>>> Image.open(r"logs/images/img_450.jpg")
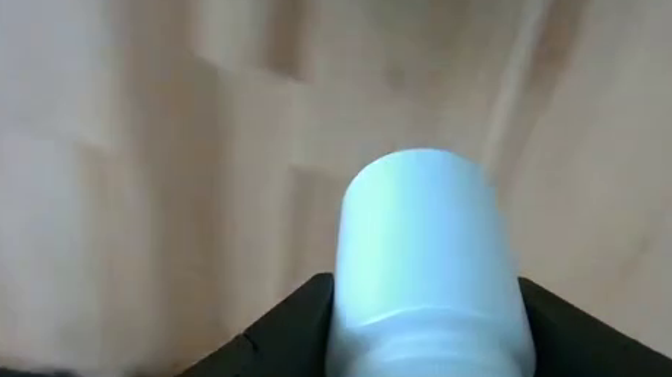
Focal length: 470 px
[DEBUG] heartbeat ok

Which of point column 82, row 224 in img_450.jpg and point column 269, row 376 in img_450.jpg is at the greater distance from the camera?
point column 82, row 224 in img_450.jpg
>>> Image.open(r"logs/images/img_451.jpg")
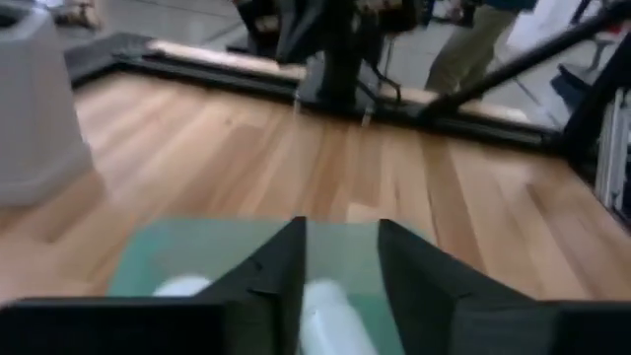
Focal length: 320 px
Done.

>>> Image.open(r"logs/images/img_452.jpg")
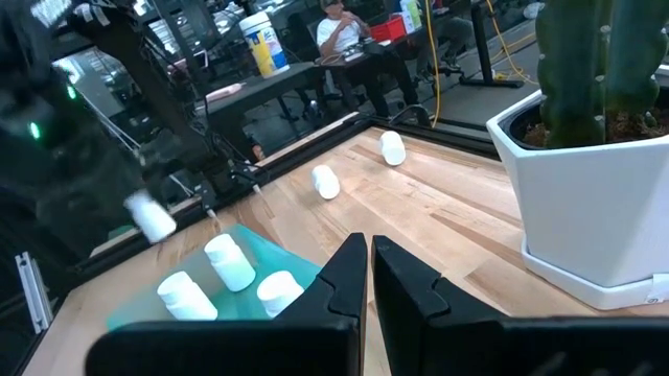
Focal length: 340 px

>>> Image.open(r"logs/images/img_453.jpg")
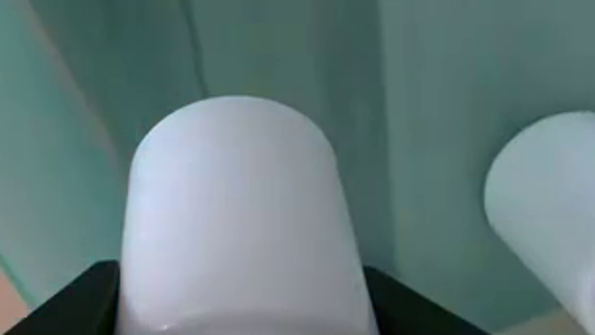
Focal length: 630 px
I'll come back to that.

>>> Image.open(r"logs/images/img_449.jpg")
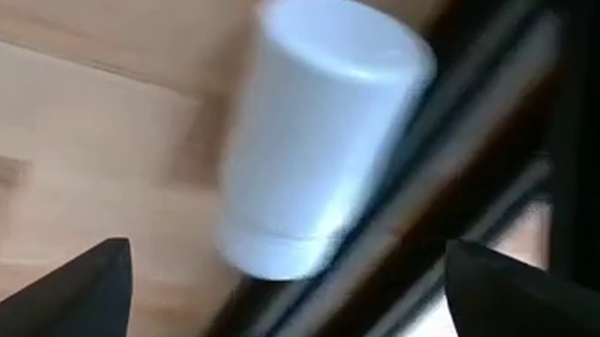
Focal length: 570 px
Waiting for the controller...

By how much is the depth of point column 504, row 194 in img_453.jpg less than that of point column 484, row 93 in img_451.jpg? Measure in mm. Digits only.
283
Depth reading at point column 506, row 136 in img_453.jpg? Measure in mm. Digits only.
175
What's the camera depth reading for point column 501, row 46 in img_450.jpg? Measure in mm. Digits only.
189
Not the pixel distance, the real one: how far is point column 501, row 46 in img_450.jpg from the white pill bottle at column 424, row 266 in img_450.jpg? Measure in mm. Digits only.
139
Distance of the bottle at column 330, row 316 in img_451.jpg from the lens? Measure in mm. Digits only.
190
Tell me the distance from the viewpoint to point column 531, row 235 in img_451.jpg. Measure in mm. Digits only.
335
